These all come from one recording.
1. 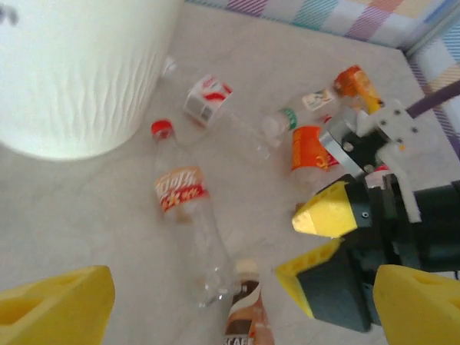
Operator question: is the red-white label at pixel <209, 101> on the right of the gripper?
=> Nope
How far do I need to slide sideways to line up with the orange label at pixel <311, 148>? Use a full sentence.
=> The lateral offset of the orange label at pixel <311, 148> from the gripper fingertips is 11.2 centimeters right.
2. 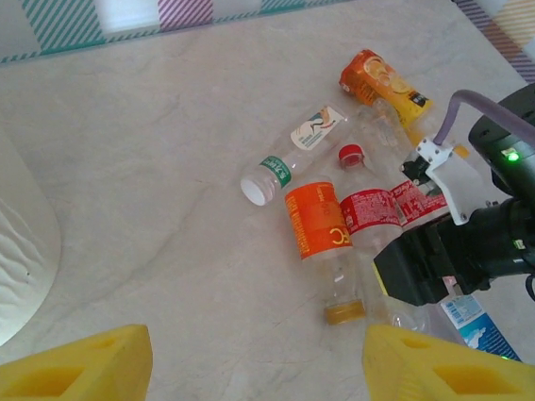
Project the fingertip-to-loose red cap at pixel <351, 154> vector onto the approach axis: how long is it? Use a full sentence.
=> For the fingertips to be even with the loose red cap at pixel <351, 154>, the arm must advance 38.7 centimeters.
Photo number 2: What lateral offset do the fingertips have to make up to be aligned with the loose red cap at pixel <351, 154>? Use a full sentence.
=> Relative to the jaws, the side-to-side position of the loose red cap at pixel <351, 154> is 12.5 centimeters right.
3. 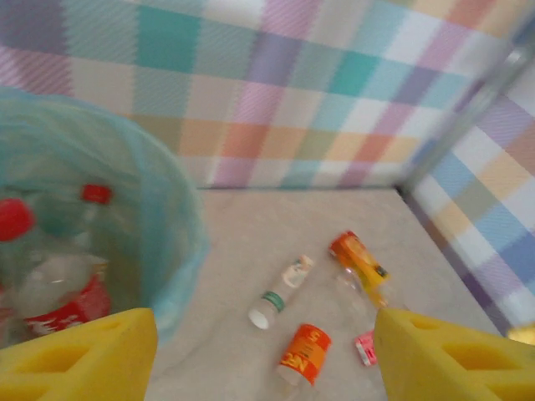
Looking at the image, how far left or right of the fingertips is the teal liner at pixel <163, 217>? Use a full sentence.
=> The left/right gap between the gripper fingers and the teal liner at pixel <163, 217> measures 8.8 centimeters left.
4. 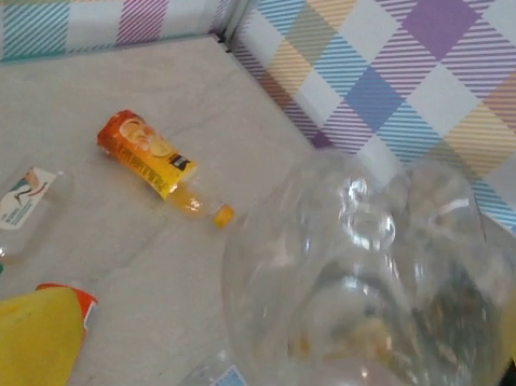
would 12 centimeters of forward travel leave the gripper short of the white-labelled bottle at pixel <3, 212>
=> Yep
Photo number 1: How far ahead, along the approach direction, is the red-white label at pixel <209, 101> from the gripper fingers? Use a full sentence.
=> Along the tool axis, the red-white label at pixel <209, 101> sits beyond the tool tip by 37.1 centimeters.
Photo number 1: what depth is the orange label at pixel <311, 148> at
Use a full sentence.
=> Along the camera's viewing axis, the orange label at pixel <311, 148> is 48.0 centimeters out.
